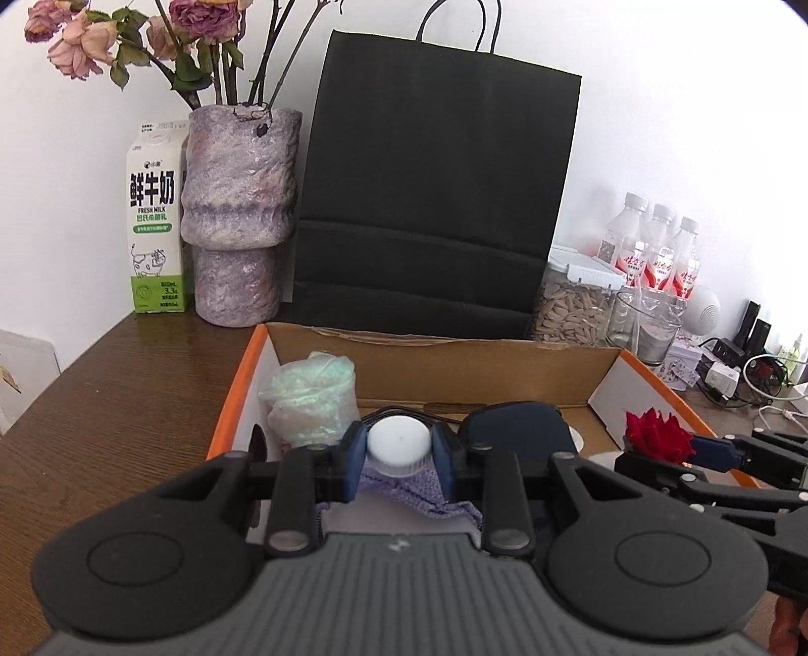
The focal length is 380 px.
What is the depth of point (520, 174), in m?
0.332
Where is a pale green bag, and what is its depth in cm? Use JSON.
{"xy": [310, 396], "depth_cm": 20.8}
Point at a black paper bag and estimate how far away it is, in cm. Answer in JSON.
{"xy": [434, 201], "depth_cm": 34.9}
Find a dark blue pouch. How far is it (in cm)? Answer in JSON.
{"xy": [520, 421], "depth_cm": 20.0}
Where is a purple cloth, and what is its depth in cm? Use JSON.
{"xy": [418, 492], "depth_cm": 15.3}
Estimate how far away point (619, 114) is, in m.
0.391
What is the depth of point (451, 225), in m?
0.360
